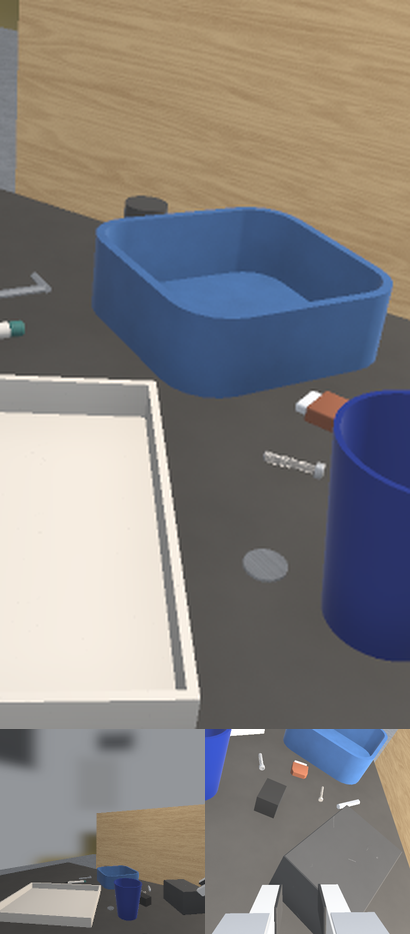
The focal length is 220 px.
the bin at (335, 754) z-depth ... 371mm
direct distance point (381, 908)–the plug at (299, 769) ... 245mm
closest to lens, the bolt at (320, 798) or the block at (269, 798) ... the block
viewer distance to point (209, 922) ... 200mm
